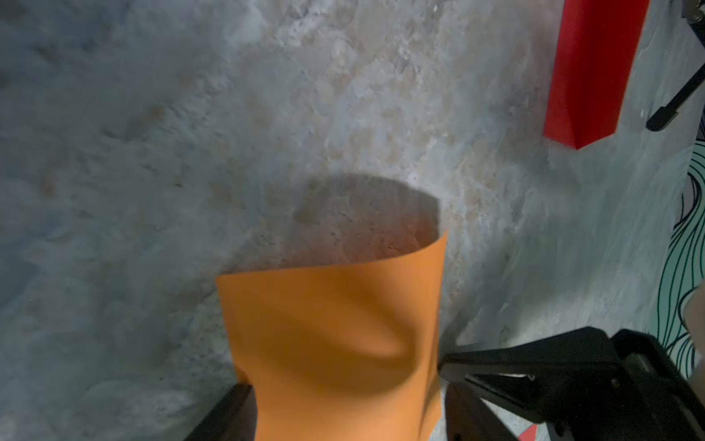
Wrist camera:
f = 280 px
farther target (the spot at pixel (639, 257), the spot at pixel (264, 297)):
spot at pixel (639, 257)
camera depth of the spot at pixel (670, 434) (cm):
11.2
line length the spot at pixel (264, 297) to the spot at pixel (639, 257) (cm):
50.6
the spot at pixel (15, 146) observed depth (cm):
6.3
estimated 3D distance, the spot at pixel (670, 434) to the spot at pixel (343, 112) (cm):
17.9
